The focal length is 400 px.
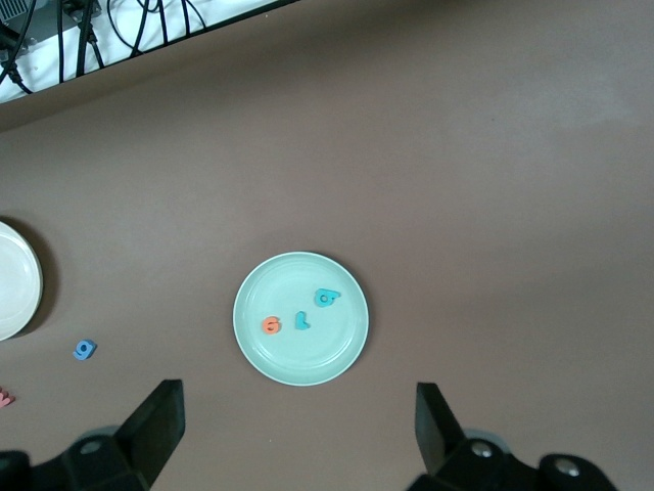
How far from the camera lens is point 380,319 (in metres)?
0.59

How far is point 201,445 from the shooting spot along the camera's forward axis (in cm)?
62.9

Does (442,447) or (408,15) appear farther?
(408,15)

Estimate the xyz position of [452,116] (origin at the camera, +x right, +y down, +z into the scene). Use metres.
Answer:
(0.176, -0.188, 0.565)

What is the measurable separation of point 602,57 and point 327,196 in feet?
1.41

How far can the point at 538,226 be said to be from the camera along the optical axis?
0.57m

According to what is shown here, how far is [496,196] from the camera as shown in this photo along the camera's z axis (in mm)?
568

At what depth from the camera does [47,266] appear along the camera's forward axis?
0.62m

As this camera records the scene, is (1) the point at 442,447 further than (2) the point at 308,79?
No

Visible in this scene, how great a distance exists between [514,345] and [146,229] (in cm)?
58.2

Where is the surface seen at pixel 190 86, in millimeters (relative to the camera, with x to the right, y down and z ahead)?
(-208, -240, 588)

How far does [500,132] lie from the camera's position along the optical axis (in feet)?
1.84

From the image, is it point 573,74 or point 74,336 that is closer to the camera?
point 573,74

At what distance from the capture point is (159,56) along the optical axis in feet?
1.93

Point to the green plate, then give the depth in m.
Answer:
(307,361), 0.599 m

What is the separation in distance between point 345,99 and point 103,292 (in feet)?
1.57

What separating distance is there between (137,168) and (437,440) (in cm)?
61.2

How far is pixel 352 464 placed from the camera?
0.61 meters
